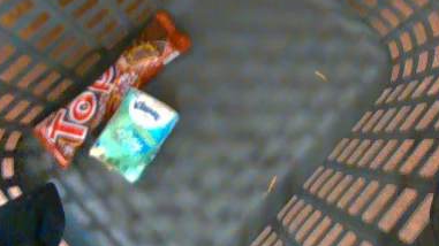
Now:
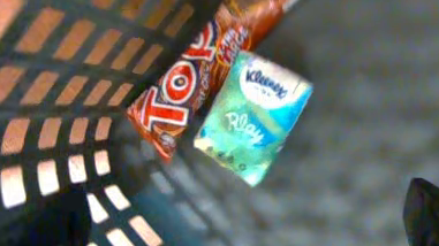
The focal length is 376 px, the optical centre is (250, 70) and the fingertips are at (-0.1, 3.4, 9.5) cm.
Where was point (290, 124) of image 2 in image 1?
[162, 139]
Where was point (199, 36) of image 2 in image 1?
[103, 75]
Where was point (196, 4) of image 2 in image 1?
[103, 53]
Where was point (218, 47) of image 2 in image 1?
[115, 84]
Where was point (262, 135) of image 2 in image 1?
[142, 145]
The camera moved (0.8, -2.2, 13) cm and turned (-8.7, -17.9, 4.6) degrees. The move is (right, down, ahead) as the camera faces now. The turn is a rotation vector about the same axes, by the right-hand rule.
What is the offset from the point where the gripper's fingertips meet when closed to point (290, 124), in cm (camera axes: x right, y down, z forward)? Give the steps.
In image 1: (162, 139)
Lens distortion: small
With the camera's turn undone = (162, 139) rotated by (8.7, 17.9, -4.6) degrees = (285, 82)
Parallax in y = 82 - 124 = -42 px
Pixels from centre = 82 - 70 = 12 px
Depth = (focal length × move down - pixels from centre × move ahead) / parallax = (376 × (-2.2) - 12 × 13) / (-42) = (-827.2 - 156) / (-42) = -983.2 / (-42) = 23.4 cm
Right of the camera = (x - centre x) × depth / focal length = (290 - 250) × 23.4 / 376 = 2.5 cm
Down from the camera = (y - centre y) × depth / focal length = (124 - 70) × 23.4 / 376 = 3.4 cm
Offset = (right, down, depth) - fingertips = (2.5, 3.4, 23.4) - (-0.1, 3.4, 9.5) = (2.6, 0.0, 13.9) cm
Between the fingers? no
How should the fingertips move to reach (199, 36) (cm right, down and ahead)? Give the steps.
In image 1: (103, 75)
Lens distortion: small
With the camera's turn undone = (103, 75) rotated by (8.7, 17.9, -4.6) degrees = (225, 25)
Parallax in x = 225 - 199 = 26 px
Pixels from centre = 225 - 250 = -25 px
Depth = (focal length × move right - pixels from centre × move ahead) / parallax = (376 × 0.8 - (-25) × 13) / 26 = (300.8 - (-325)) / 26 = 625.8 / 26 = 24.1 cm
Right of the camera = (x - centre x) × depth / focal length = (199 - 250) × 24.1 / 376 = -3.3 cm
Down from the camera = (y - centre y) × depth / focal length = (36 - 70) × 24.1 / 376 = -2.2 cm
Offset = (right, down, depth) - fingertips = (-3.3, -2.2, 24.1) - (-0.1, 3.4, 9.5) = (-3.2, -5.6, 14.6) cm
Between the fingers? no
